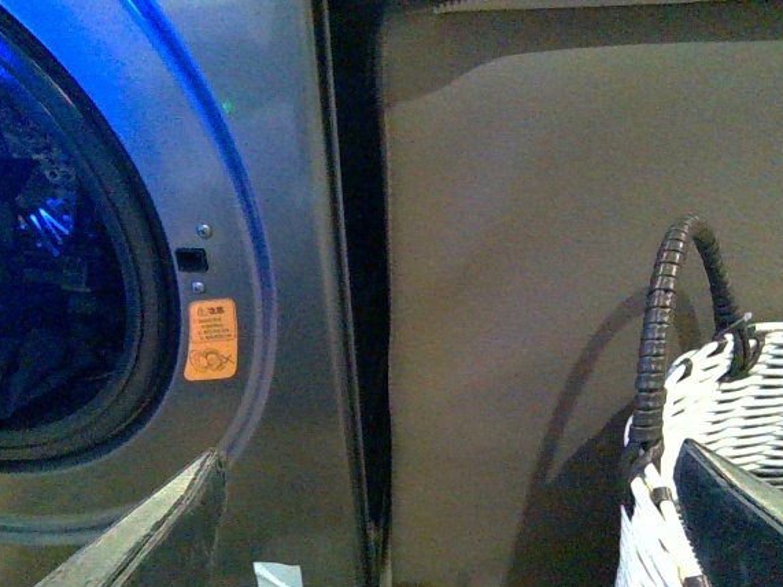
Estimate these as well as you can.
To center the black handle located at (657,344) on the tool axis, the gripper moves 3.7 in to the right and 1.5 in down.
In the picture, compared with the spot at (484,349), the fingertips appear lower.
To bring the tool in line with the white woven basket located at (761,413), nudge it right.
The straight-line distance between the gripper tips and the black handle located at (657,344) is 5.8 in.
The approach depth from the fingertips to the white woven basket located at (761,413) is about 7.8 in.
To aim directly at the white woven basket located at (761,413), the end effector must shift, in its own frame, down.
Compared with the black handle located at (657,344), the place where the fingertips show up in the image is lower.
